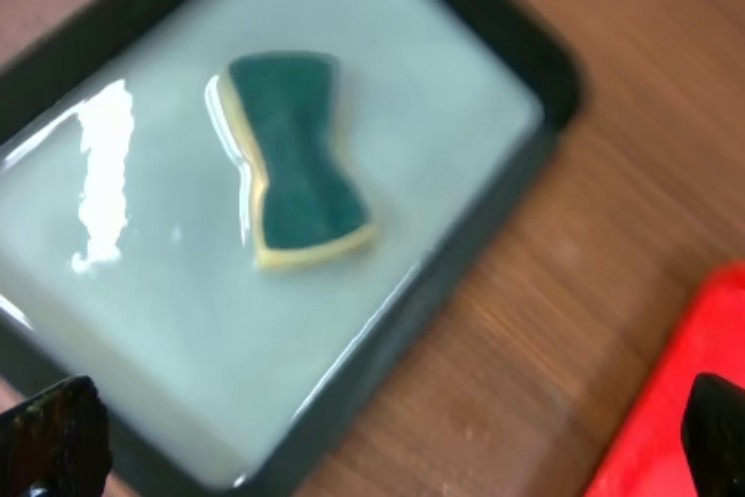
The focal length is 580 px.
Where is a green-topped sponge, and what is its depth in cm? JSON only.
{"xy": [306, 215], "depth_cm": 24.5}
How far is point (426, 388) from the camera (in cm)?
27.6
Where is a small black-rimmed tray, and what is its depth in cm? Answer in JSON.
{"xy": [142, 252], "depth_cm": 25.1}
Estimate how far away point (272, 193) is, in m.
0.247
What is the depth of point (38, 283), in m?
0.237
